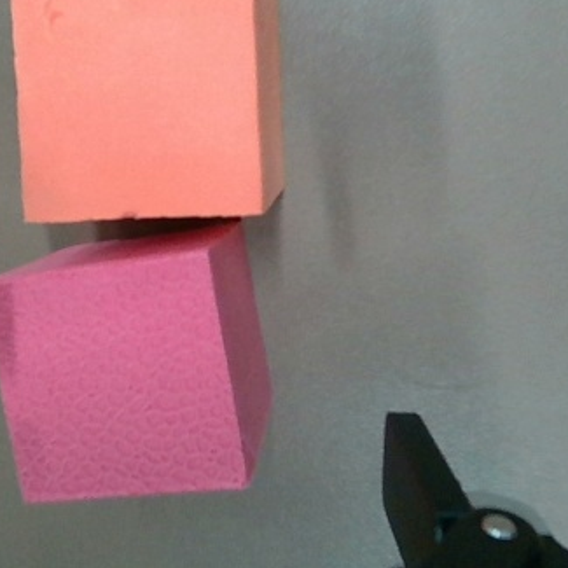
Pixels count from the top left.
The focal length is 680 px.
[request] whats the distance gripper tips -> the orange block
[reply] 3.7 inches
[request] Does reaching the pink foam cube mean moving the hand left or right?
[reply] left
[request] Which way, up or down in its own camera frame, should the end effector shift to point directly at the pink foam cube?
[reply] up
